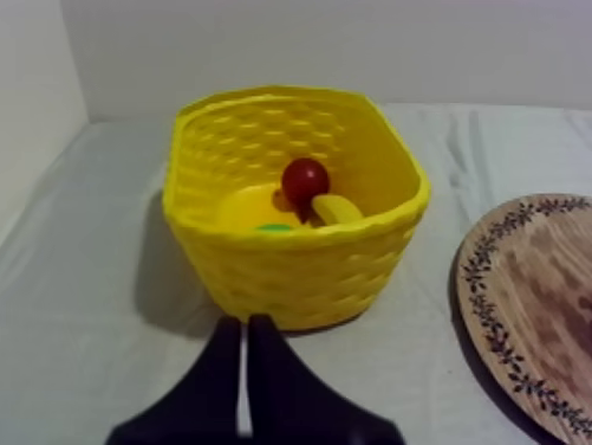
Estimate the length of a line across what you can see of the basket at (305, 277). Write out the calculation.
Real size ~ 18.5 cm
Opposite edges: (164, 186), (414, 227)
Size in the image = sqrt((414 - 164)**2 + (227 - 186)**2) = 253 px
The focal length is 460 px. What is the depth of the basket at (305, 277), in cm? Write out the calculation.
Depth = focal length * real size / size in the image = 460 * 18.5 / 253 = 33.6 cm
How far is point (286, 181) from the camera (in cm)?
47.3
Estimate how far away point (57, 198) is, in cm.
57.2
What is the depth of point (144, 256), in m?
0.45
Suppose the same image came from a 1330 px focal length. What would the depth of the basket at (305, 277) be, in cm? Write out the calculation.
Depth = focal length * real size / size in the image = 1330 * 18.5 / 253 = 97.3 cm
